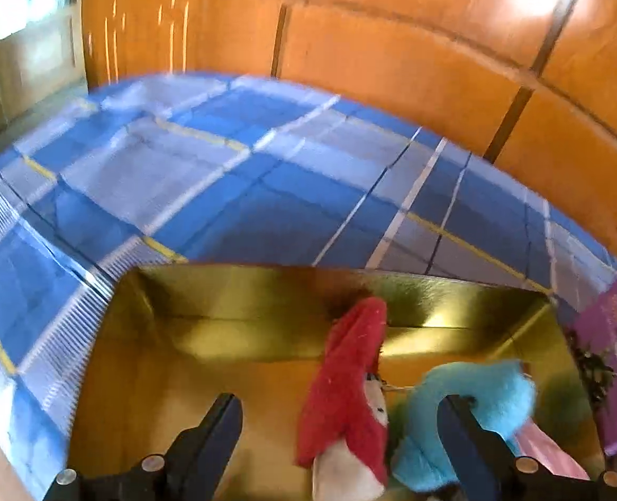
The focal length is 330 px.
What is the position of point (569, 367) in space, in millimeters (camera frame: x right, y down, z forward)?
(169, 68, 150)

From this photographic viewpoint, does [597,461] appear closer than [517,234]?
Yes

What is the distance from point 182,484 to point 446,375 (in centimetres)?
13.1

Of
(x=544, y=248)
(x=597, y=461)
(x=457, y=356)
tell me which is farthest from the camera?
(x=544, y=248)

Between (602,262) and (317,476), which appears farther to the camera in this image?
(602,262)

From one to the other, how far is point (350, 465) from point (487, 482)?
7.3 cm

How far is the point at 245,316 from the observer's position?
0.648 ft

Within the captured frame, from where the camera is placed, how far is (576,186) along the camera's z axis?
372 mm

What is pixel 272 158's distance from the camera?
340 millimetres

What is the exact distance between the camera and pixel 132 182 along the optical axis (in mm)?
295

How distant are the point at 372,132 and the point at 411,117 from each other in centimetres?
11.2

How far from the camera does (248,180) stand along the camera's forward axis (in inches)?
12.23

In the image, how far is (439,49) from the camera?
1.248ft

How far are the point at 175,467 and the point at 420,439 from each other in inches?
4.40

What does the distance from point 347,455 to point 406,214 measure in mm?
233

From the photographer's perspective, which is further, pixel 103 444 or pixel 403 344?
pixel 403 344

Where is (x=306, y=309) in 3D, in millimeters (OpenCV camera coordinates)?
(-1, 36, 195)

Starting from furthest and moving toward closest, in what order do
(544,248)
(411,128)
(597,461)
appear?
(411,128), (544,248), (597,461)

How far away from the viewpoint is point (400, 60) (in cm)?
42.1

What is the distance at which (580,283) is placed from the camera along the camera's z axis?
0.280 meters

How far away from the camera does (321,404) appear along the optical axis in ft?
0.440

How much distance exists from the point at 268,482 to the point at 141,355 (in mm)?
108

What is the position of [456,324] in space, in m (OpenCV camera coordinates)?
(0.106, 0.050, 0.210)
